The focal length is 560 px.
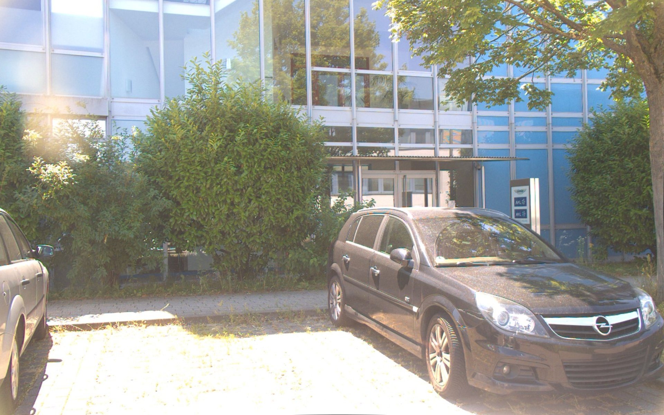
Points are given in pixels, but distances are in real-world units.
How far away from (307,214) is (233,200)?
132 cm

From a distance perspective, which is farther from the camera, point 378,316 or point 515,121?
point 515,121

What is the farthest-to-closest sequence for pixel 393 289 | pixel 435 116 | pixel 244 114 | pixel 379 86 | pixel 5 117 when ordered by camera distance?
pixel 379 86 → pixel 435 116 → pixel 244 114 → pixel 5 117 → pixel 393 289

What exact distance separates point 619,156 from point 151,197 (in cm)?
1021

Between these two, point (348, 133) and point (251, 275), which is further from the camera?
point (348, 133)

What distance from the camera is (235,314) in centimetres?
751

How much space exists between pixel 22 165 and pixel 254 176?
137 inches

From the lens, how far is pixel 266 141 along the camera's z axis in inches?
376

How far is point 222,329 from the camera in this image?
22.8 ft

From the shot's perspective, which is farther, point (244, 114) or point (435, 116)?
point (435, 116)

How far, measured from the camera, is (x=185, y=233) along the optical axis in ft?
33.5

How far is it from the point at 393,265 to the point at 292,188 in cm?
471

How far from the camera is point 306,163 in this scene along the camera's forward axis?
1043 cm

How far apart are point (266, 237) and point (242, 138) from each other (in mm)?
1739

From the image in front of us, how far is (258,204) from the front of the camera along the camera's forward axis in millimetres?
9613

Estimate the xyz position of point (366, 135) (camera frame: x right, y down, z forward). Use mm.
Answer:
(842, -1909, 16314)

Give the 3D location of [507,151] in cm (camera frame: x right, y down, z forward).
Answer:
(491, -144, 1607)

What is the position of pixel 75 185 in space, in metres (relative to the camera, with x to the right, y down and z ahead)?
(-3.84, -0.26, 8.19)

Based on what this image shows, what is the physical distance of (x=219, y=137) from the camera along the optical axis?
932cm

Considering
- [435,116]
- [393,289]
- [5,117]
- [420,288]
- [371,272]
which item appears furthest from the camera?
[435,116]

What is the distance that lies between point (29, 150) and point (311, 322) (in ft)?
16.9

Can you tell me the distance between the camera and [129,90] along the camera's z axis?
14010 millimetres

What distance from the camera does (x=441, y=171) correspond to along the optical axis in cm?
1533
